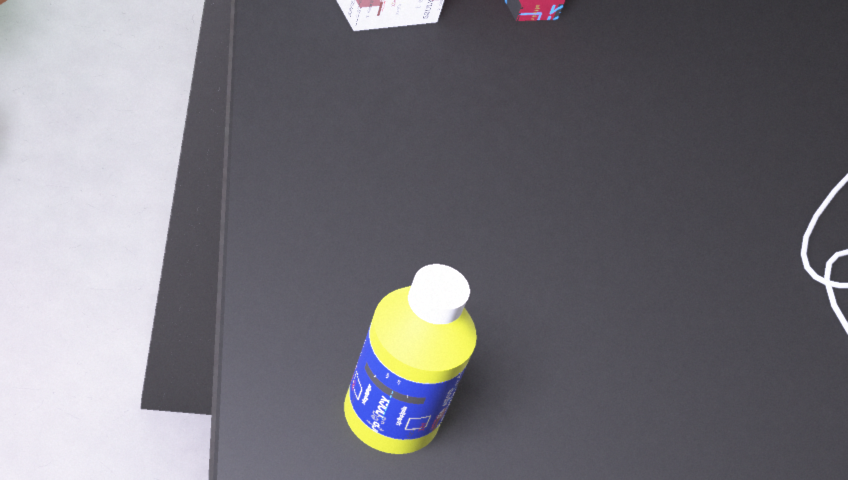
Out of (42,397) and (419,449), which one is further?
(42,397)

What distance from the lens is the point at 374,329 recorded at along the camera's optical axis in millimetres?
748

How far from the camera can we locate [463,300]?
72.7 cm

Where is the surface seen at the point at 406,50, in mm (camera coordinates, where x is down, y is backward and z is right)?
(-141, -1035, -13)

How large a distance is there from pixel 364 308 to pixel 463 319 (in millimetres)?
131

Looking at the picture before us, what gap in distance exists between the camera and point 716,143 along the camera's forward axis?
3.447ft

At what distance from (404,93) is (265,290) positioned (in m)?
0.220

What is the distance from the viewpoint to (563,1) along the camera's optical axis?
42.92 inches

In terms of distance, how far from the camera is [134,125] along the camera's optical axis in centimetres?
206.1

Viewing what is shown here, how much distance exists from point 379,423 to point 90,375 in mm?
1057

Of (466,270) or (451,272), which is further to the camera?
(466,270)

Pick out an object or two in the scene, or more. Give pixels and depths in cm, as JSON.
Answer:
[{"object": "bottle", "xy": [411, 362], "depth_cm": 73.6}]

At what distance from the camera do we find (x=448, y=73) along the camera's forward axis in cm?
102.9

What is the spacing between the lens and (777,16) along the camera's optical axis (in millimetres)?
1183

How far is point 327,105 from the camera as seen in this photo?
975 mm

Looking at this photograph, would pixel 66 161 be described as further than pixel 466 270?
Yes

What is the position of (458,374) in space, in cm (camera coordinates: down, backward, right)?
(7.3, -75.5, 1.9)

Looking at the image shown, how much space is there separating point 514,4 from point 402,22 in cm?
9.8
